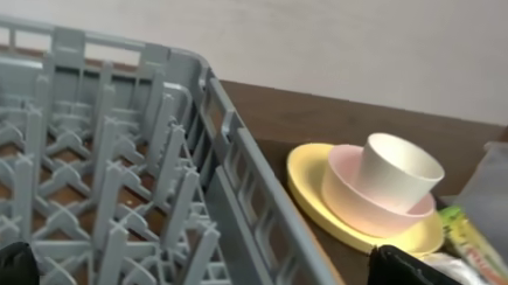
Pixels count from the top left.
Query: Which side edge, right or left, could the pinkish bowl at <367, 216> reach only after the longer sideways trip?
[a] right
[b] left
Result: b
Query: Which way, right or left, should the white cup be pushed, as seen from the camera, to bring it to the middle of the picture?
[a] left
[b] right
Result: a
